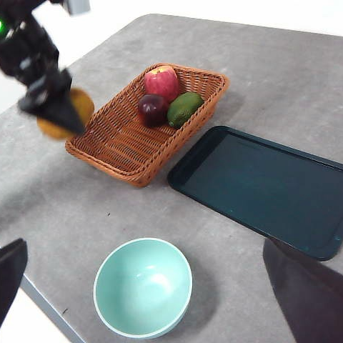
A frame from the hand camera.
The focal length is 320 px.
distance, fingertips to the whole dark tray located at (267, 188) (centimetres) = 41
